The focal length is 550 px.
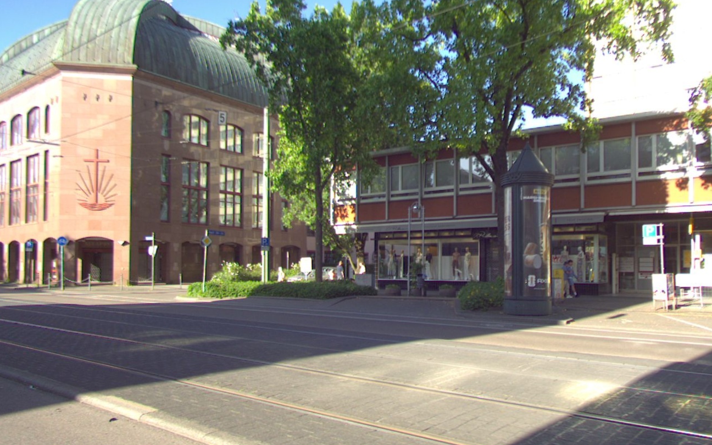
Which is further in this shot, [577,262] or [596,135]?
[577,262]

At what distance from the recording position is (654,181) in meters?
22.9

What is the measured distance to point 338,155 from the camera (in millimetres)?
28676

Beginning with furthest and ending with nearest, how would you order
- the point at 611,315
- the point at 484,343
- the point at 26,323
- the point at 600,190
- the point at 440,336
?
1. the point at 600,190
2. the point at 611,315
3. the point at 26,323
4. the point at 440,336
5. the point at 484,343

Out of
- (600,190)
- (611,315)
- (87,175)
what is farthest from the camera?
(87,175)

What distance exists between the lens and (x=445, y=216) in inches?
1157

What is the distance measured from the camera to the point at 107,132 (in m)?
43.7

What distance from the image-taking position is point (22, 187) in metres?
48.6

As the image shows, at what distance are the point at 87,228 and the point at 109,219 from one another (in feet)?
5.47

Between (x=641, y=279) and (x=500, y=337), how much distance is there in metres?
20.7

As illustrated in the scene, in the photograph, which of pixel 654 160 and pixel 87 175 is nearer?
pixel 654 160

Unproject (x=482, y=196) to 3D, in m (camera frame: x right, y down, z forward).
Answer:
(6.57, -1.28, 28.10)

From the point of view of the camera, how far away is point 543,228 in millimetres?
16656

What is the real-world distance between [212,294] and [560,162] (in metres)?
18.0

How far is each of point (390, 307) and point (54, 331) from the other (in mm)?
11717

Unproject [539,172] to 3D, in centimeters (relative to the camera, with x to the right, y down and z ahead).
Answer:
(569, -152, 1667)

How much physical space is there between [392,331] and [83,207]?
3711 cm

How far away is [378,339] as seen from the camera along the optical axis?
10.6 m

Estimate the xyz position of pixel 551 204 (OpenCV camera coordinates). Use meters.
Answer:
(6.27, -0.56, 17.13)

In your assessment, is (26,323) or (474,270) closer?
(26,323)

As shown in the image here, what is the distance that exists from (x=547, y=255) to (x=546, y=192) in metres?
1.91

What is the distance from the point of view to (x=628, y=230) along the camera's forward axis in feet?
104

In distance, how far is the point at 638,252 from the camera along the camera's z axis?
3294 cm
